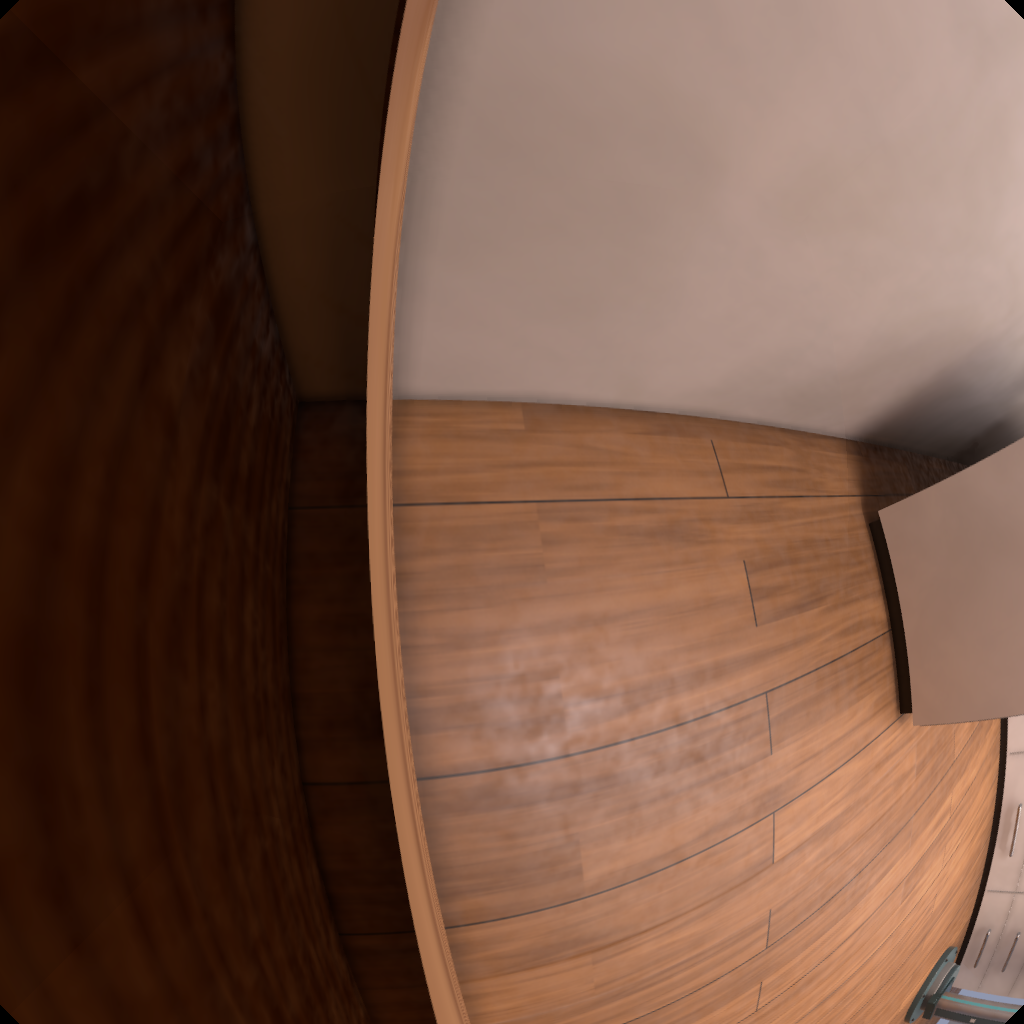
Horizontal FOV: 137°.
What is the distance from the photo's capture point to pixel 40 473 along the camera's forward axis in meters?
0.105

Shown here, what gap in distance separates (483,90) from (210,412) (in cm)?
38.2

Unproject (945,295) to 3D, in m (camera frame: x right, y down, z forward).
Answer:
(0.846, -0.422, 0.445)

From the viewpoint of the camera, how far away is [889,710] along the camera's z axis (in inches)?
31.06

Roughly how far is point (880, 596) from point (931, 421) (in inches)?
28.42

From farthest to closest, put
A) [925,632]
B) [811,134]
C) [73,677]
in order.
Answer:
1. [925,632]
2. [811,134]
3. [73,677]

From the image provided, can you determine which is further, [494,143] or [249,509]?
[249,509]

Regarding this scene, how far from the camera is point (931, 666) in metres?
0.709

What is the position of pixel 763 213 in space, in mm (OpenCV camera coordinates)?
(318, -377, 382)

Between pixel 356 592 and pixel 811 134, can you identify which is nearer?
pixel 811 134

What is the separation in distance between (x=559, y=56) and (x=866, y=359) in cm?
87.5

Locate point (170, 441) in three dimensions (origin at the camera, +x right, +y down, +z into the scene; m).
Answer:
(-0.247, -0.051, 0.238)

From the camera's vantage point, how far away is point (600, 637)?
66.8 cm

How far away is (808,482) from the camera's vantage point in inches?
37.26

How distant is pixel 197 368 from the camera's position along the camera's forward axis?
10.74 inches

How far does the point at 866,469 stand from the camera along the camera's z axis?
1075 millimetres

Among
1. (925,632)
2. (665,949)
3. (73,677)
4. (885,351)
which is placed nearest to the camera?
(73,677)

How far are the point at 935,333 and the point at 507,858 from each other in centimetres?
132.9

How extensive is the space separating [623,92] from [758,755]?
1.042 meters

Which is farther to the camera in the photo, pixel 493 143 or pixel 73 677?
pixel 493 143

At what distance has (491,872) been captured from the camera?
0.493 metres

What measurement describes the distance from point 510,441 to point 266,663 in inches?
20.76

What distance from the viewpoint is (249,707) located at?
35.4 centimetres
